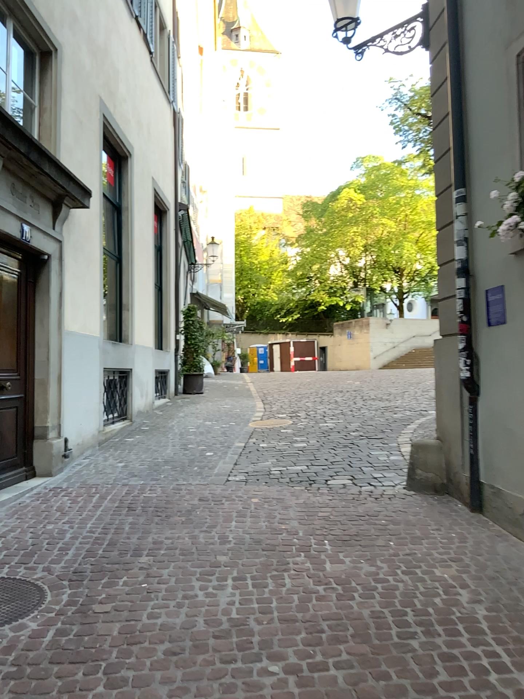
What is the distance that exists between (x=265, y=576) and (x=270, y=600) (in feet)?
1.03

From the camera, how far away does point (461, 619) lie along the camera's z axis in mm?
2871

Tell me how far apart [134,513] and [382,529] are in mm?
1964

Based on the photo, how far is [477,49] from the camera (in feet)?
14.1

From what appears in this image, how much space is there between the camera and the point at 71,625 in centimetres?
294

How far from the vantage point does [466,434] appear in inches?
187

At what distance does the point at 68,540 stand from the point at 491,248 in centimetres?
376

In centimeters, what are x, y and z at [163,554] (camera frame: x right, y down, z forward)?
(-64, 140, 384)

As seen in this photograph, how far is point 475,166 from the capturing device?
448cm

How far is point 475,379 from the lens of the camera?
4.68 metres

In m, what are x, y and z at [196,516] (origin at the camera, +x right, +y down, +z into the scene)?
(-0.51, 1.38, 4.61)

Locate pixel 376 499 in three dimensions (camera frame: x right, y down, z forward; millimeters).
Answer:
(996, 1357, 4992)

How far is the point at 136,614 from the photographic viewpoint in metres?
3.03

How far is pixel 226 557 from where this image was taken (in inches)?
148

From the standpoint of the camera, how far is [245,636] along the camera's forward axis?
9.13 feet

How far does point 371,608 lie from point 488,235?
285cm
